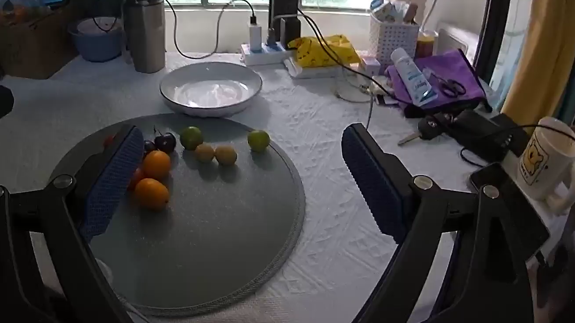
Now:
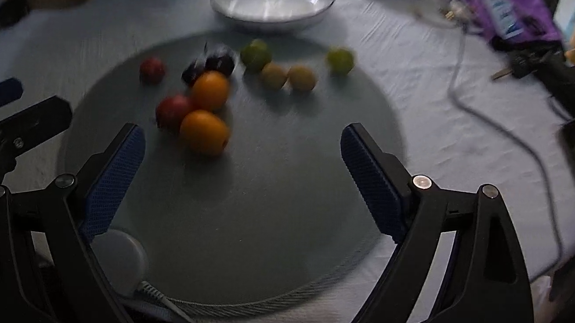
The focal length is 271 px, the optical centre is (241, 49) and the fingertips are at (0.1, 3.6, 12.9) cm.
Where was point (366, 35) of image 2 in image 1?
[287, 116]
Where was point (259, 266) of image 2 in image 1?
[193, 282]
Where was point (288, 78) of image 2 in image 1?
[215, 155]
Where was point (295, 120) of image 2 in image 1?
[220, 185]
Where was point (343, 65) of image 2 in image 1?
[259, 145]
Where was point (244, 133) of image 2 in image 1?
[181, 195]
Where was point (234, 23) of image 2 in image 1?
[178, 108]
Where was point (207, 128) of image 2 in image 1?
[155, 189]
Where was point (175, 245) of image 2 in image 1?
[133, 267]
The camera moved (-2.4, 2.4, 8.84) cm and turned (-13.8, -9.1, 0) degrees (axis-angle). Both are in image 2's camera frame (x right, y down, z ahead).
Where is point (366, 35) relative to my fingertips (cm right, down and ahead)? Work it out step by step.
Match in image 1: (287, 116)
Lens distortion: too large to triangulate
Depth by eye: about 32.6 cm
Right of the camera: about 16.2 cm
Down from the camera: about -1.9 cm
Offset = (right, down, depth) - fingertips = (16.2, -1.9, 32.6) - (0.1, 3.6, 12.9) = (16.1, -5.5, 19.7) cm
Between the fingers? no
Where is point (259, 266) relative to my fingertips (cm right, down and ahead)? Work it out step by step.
Match in image 1: (193, 282)
Lens distortion: too large to triangulate
Depth by eye: about 12.6 cm
Right of the camera: about 1.1 cm
Down from the camera: about 13.2 cm
Offset = (right, down, depth) - fingertips = (1.1, 13.2, 12.6) - (0.1, 3.6, 12.9) = (1.0, 9.6, -0.3) cm
Between the fingers? no
